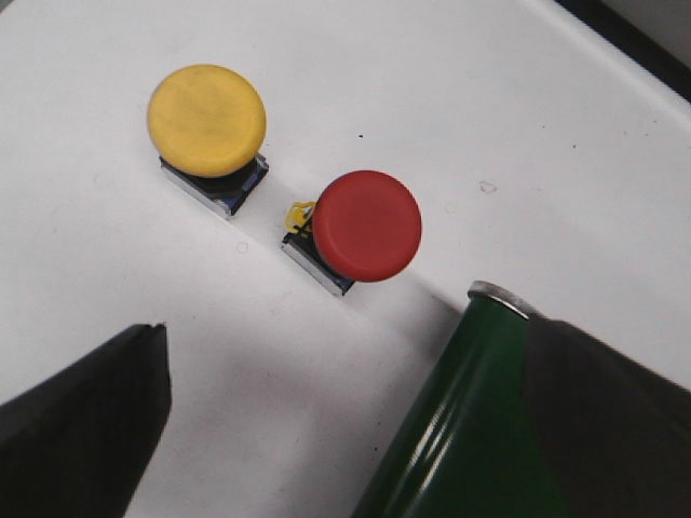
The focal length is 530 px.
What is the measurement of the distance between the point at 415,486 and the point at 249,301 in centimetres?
10.7

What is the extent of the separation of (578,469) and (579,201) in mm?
211

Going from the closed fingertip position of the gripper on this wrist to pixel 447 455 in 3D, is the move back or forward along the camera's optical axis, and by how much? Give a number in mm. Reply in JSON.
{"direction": "forward", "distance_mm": 62}

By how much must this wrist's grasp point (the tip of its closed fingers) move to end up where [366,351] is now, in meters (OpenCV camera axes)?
(0.010, 0.020, 0.131)

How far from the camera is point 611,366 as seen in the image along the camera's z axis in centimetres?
9.0

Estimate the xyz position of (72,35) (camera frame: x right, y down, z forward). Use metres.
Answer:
(-0.125, -0.092, 0.245)

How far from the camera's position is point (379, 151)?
265 mm

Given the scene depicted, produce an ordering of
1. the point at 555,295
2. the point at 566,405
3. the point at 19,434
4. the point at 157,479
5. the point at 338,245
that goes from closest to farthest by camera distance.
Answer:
1. the point at 19,434
2. the point at 566,405
3. the point at 338,245
4. the point at 157,479
5. the point at 555,295

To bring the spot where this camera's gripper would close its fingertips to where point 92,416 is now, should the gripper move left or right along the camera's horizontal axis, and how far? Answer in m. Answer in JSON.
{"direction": "left", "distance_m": 0.039}

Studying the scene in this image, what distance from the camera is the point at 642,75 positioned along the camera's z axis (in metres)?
0.305

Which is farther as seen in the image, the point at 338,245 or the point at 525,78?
the point at 525,78

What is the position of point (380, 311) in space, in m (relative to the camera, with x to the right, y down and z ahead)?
(0.016, 0.035, 0.252)

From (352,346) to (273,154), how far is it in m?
0.098

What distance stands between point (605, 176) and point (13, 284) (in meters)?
0.290

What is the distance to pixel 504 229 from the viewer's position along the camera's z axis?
272mm

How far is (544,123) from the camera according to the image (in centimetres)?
28.6

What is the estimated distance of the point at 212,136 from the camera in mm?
175

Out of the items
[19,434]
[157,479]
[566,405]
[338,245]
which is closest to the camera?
[19,434]

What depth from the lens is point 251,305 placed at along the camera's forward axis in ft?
0.791

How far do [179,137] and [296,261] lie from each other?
0.093m

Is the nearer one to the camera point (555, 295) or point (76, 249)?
point (76, 249)

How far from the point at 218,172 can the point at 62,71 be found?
120 mm

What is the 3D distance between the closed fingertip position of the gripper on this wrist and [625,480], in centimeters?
5.5

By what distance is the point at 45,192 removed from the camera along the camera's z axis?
231 millimetres

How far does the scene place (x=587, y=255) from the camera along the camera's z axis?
0.279m

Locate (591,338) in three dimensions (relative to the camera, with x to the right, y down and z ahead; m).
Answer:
(0.047, 0.019, 0.103)
